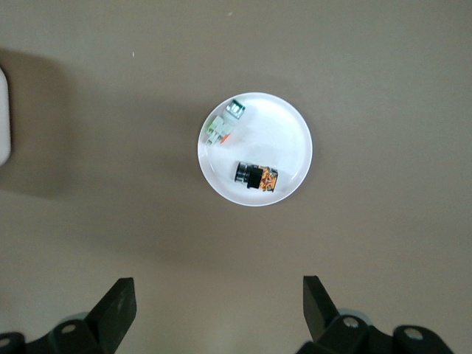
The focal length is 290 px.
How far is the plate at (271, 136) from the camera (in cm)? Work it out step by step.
Actual size: about 18.4 cm
Opposite edges: (255, 92), (255, 206)
Size in the image = 206 - 92 = 114 px
Distance from the camera = focal length * actual size / size in the image = 290 * 18.4 / 114 = 46.8 cm
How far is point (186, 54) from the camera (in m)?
0.451
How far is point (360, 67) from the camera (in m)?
0.427
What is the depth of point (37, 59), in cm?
48.0
